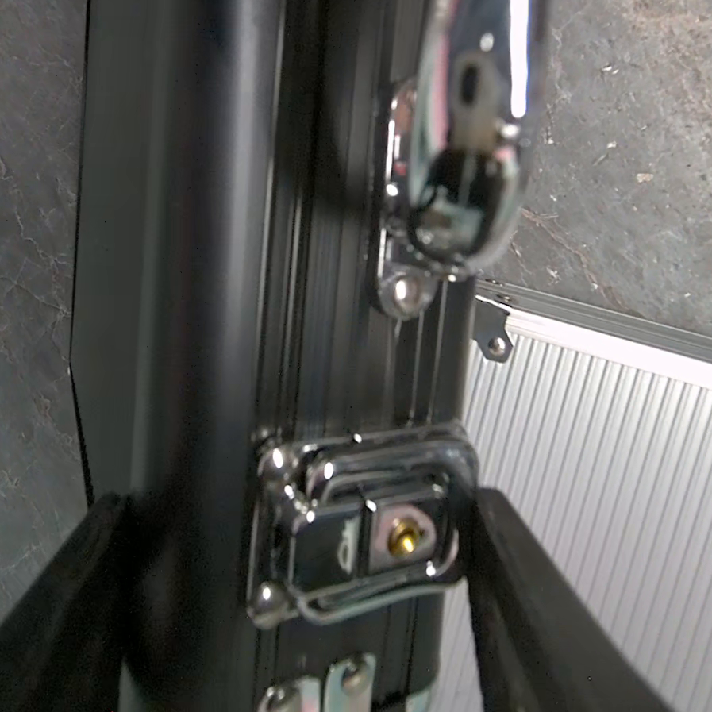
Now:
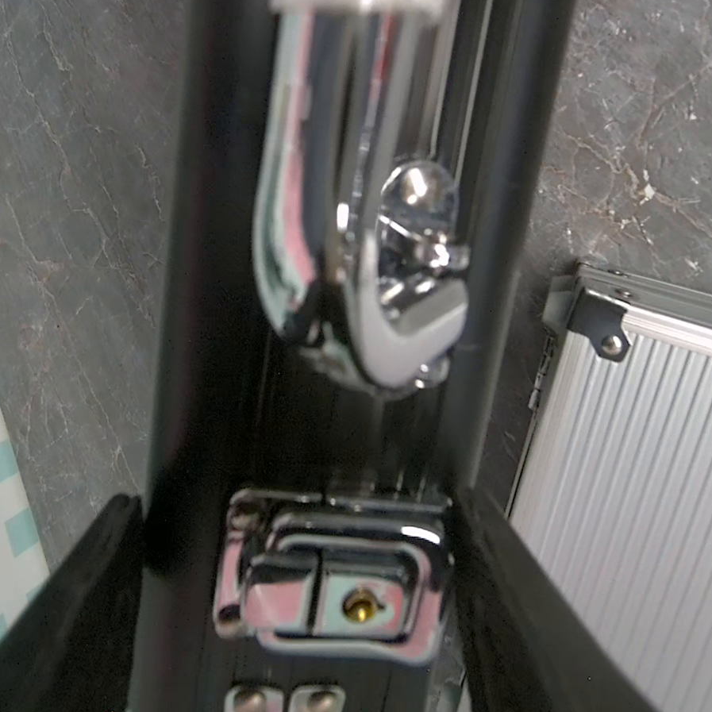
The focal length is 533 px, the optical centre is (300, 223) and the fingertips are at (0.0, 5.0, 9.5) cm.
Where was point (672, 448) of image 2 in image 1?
[550, 439]
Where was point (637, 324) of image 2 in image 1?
[518, 325]
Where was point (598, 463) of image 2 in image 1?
[488, 460]
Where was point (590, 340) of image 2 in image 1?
[479, 344]
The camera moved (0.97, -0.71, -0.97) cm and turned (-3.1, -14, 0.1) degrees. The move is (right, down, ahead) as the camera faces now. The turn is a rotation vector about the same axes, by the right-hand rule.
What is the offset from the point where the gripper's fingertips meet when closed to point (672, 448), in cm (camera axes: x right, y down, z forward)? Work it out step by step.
Same point in image 1: (550, 439)
Lens distortion: small
Corrected for the turn = (550, 439) rotated by (3.1, 14, -0.1) degrees = (726, 438)
Disparity in x = 726 - 672 = 54 px
Pixels from centre = 726 - 300 = 426 px
Depth = (focal length × move right - pixels from centre × move ahead) / disparity = (533 × 0.97 - 426 × (-0.97)) / 54 = (517.01 - (-413.22)) / 54 = 930.23 / 54 = 17.2 cm
Right of the camera ≈ 12.0 cm
Down from the camera ≈ 6.8 cm
From the fingertips = (right, down, depth) - fingertips = (12.0, 6.8, 17.2) - (0.0, 5.0, 9.5) = (12.0, 1.8, 7.7) cm
Between the fingers? no
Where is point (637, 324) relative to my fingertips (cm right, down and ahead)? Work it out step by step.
Same point in image 1: (518, 325)
Lens distortion: small
Corrected for the turn = (518, 325) rotated by (3.1, 14, -0.1) degrees = (688, 307)
Disparity in x = 688 - 637 = 51 px
Pixels from centre = 688 - 300 = 388 px
Depth = (focal length × move right - pixels from centre × move ahead) / disparity = (533 × 0.97 - 388 × (-0.97)) / 51 = (517.01 - (-376.36)) / 51 = 893.37 / 51 = 17.5 cm
Right of the camera ≈ 11.1 cm
Down from the camera ≈ 3.1 cm
From the fingertips = (right, down, depth) - fingertips = (11.1, 3.1, 17.5) - (0.0, 5.0, 9.5) = (11.1, -1.9, 8.0) cm
Between the fingers? no
